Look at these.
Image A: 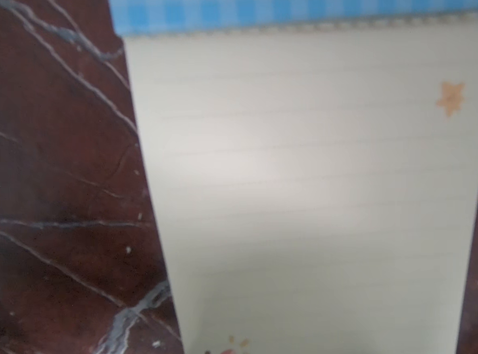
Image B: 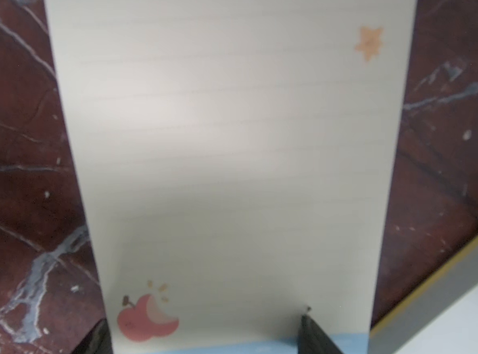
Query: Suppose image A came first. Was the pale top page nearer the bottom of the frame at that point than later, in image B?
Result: Yes
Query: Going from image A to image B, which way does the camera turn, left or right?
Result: Right
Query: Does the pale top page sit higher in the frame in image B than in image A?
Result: Yes
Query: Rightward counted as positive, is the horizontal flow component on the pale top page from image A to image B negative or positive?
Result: Negative
